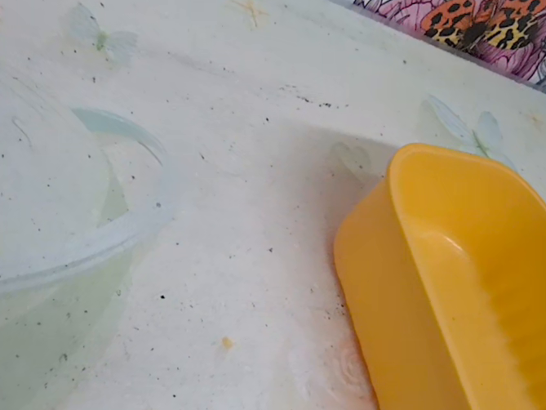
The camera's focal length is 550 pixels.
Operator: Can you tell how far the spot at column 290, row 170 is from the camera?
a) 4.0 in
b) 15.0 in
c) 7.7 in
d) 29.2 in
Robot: b
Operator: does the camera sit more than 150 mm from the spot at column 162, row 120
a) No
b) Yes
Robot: b
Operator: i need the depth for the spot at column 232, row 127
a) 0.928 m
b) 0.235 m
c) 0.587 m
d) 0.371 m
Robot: d
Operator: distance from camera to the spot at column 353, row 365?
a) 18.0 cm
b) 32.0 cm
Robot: b
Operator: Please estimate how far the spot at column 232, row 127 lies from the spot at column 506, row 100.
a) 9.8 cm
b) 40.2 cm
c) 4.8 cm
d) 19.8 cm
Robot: b
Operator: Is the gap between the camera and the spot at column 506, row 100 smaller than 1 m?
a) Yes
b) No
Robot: a
